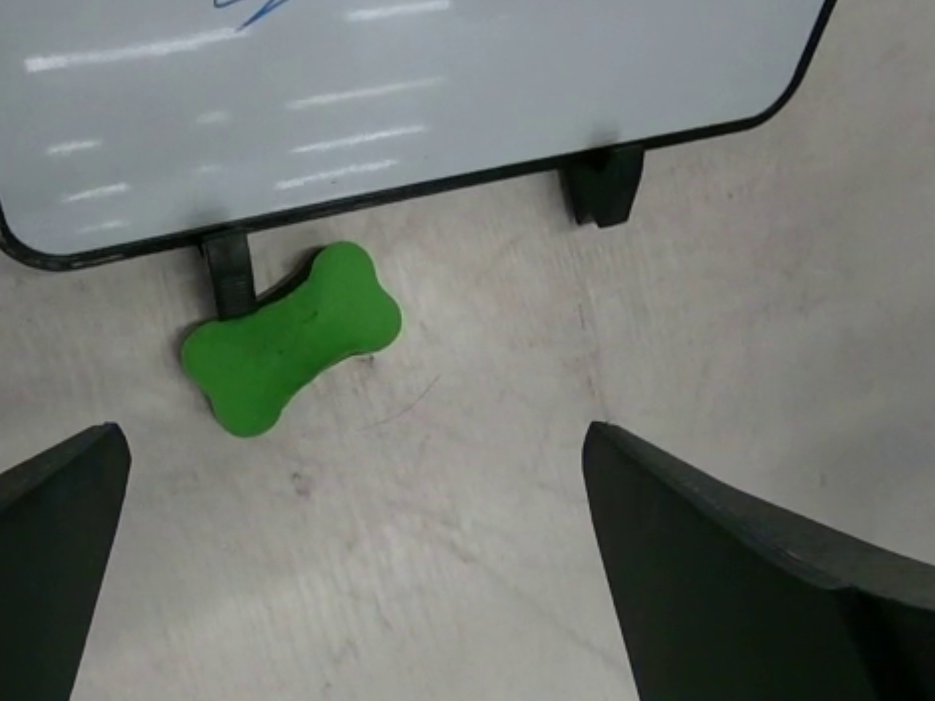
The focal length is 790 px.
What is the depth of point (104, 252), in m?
0.230
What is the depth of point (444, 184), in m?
0.265
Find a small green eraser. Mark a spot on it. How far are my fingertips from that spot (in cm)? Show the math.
Where the fingertips would meet: at (353, 442), depth ≈ 14.9 cm
Small green eraser: at (290, 336), depth ≈ 25.6 cm
Ahead = object depth - fingertip depth = 25.6 - 14.9 = 10.7 cm
Right of the fingertips ≈ -2.2 cm
Down from the fingertips ≈ -2.2 cm
Distance = √(ahead² + right² + down²) = √(10.7² + (-2.2)² + (-2.2)²) = 11.1 cm
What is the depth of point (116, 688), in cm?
25.8
